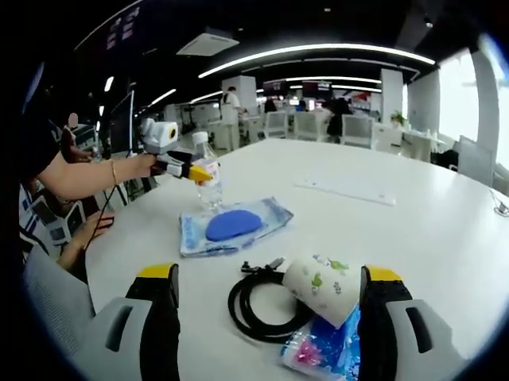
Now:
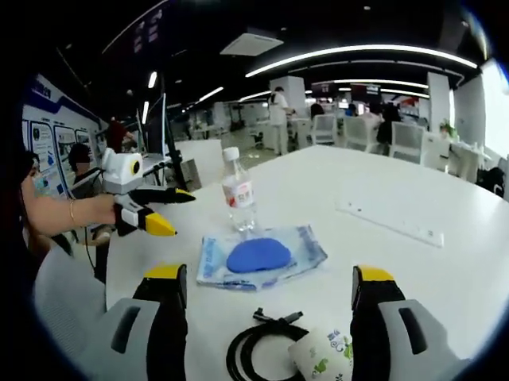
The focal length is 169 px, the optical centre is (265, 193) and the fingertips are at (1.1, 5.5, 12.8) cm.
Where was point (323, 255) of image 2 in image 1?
[290, 215]
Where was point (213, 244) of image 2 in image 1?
[190, 221]
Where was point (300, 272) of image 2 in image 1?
[272, 230]
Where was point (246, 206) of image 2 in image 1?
[213, 186]
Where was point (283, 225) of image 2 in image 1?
[249, 199]
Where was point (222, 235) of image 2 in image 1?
[197, 212]
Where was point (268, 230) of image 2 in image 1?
[237, 204]
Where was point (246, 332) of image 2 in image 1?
[239, 285]
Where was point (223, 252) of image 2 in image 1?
[201, 226]
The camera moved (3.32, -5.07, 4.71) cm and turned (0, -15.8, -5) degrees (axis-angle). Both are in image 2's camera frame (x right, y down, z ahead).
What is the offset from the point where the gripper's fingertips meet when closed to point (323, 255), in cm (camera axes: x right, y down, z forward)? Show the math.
Same point in image 1: (290, 215)
Lens distortion: too large to triangulate
Depth by eye ≈ 24.0 cm
Right of the camera ≈ 9.1 cm
Down from the camera ≈ 9.8 cm
From the fingertips = (right, down, depth) − fingertips = (9.1, 9.8, 24.0) − (1.1, 5.5, 12.8) = (8.0, 4.3, 11.2) cm
Between the fingers? no
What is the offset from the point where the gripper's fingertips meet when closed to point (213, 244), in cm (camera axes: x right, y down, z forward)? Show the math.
Same point in image 1: (190, 221)
Lens distortion: too large to triangulate
Depth by eye ≈ 30.1 cm
Right of the camera ≈ -9.9 cm
Down from the camera ≈ 9.9 cm
From the fingertips = (right, down, depth) − fingertips = (-9.9, 9.9, 30.1) − (1.1, 5.5, 12.8) = (-11.0, 4.4, 17.3) cm
Between the fingers? no
